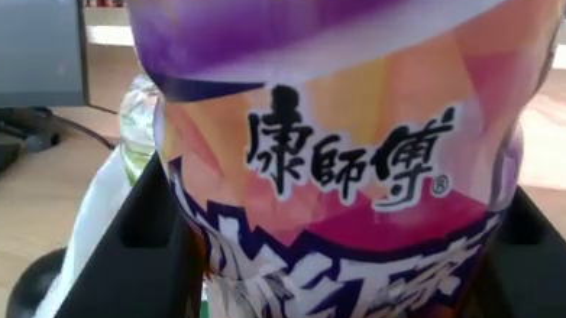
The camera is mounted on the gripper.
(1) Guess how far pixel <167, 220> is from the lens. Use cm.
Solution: About 8.9 cm.
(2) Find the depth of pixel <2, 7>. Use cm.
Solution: About 45.5 cm.
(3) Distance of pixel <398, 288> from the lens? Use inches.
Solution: About 3.0 in.
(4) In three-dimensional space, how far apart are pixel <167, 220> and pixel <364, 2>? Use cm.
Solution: About 5.7 cm.
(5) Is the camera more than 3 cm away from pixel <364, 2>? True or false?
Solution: True.
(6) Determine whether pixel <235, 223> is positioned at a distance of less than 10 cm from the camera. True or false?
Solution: True.
